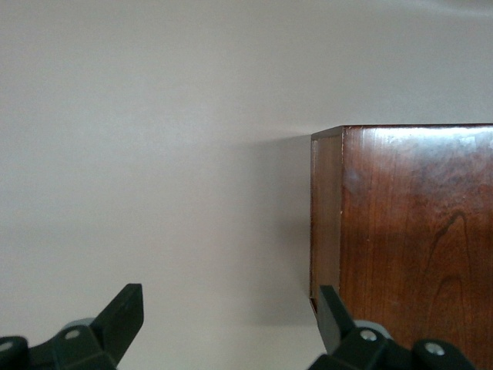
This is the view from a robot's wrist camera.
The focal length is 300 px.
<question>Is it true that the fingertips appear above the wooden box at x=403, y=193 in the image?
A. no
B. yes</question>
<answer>A. no</answer>
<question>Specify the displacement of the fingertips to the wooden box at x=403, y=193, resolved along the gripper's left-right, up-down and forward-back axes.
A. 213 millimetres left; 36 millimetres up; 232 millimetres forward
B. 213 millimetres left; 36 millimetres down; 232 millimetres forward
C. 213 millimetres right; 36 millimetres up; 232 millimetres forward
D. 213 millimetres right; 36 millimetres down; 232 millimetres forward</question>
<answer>C. 213 millimetres right; 36 millimetres up; 232 millimetres forward</answer>
